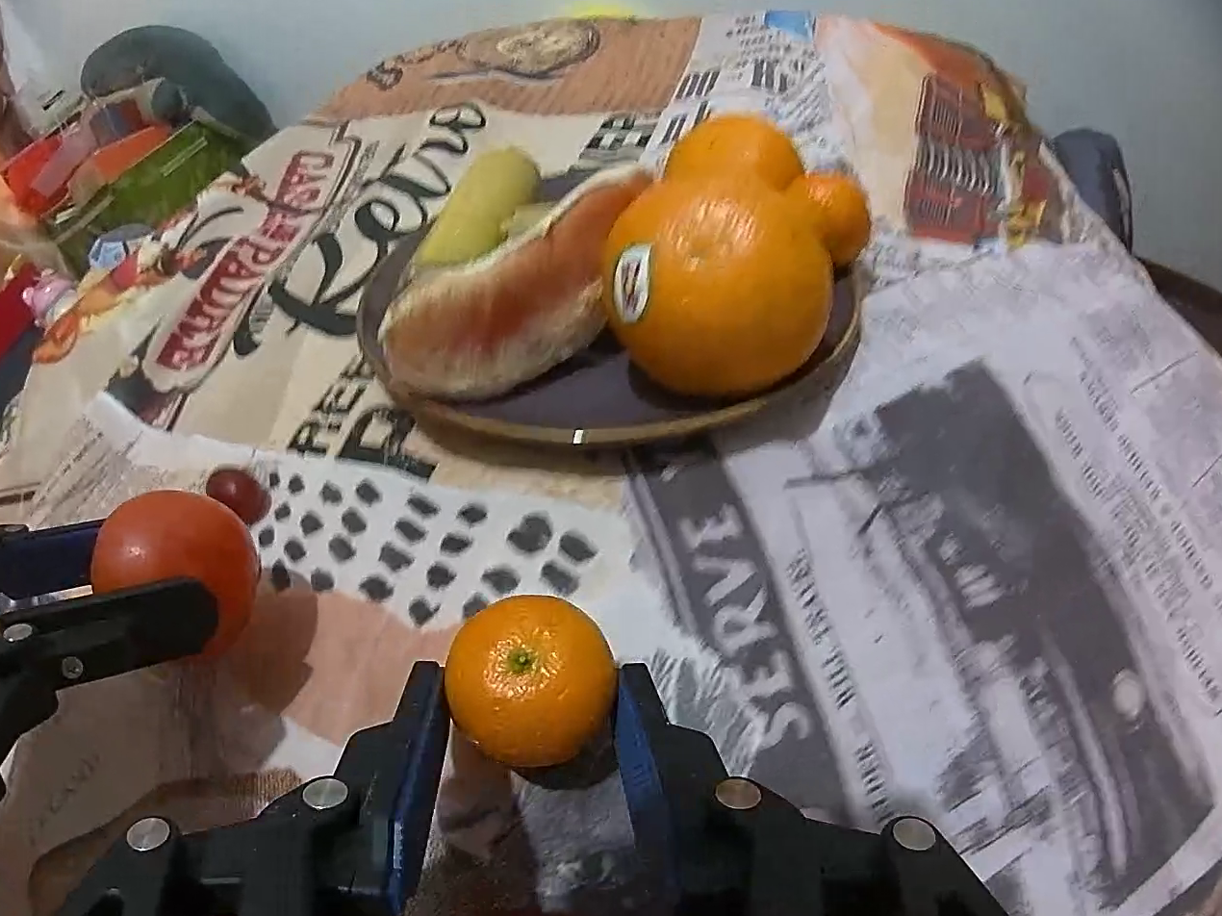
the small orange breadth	3 cm
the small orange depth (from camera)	10 cm
